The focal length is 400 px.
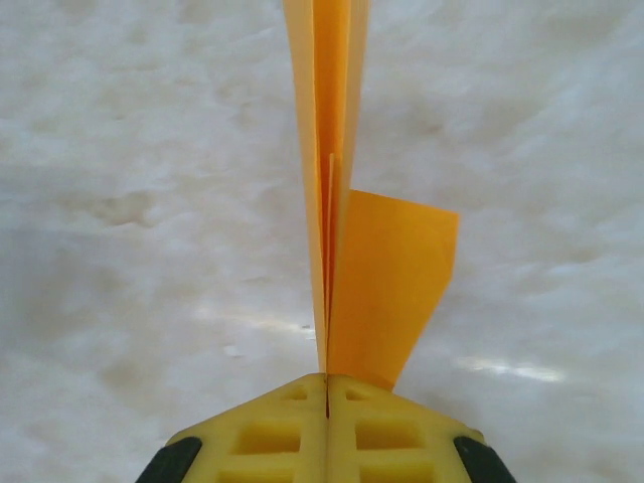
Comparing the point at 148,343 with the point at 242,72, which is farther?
the point at 242,72

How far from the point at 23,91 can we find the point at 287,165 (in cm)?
24.4

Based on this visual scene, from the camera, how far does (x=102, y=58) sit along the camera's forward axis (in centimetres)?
32.0

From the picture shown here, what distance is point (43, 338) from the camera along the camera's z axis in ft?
0.892

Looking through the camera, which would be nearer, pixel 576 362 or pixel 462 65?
pixel 576 362

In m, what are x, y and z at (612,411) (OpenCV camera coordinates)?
(0.153, 0.087, 0.206)

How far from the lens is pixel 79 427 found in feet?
0.830

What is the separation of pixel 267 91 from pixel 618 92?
0.228 metres

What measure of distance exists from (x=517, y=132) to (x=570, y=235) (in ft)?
0.235

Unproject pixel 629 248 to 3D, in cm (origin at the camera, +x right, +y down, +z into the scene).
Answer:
(17.4, 0.1, 22.2)

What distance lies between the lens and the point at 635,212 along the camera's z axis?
22.6 centimetres

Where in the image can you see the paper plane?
(332, 152)

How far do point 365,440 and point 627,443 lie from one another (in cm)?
20.9

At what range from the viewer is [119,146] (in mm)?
297

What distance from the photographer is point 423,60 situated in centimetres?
27.0

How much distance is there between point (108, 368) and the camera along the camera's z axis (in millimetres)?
259

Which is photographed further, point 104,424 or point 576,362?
point 104,424

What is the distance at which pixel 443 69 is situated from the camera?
26.6cm
